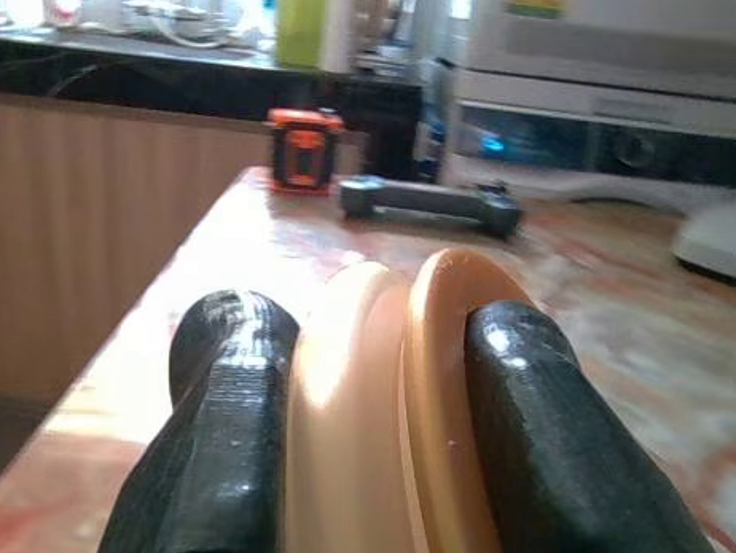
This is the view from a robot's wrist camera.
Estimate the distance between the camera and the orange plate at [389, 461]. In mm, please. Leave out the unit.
74
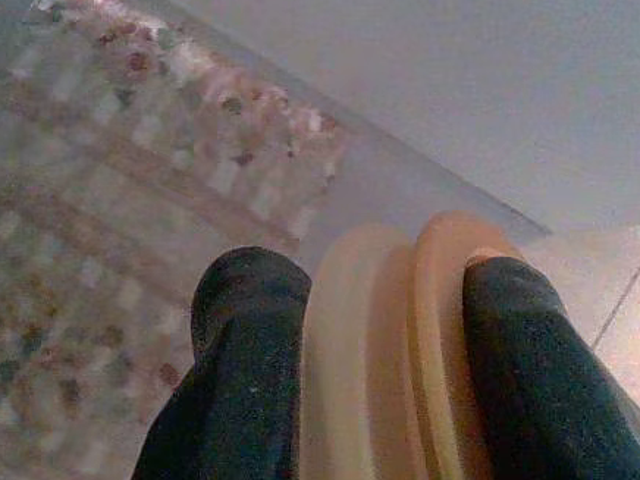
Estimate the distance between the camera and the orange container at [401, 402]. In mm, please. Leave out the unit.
67
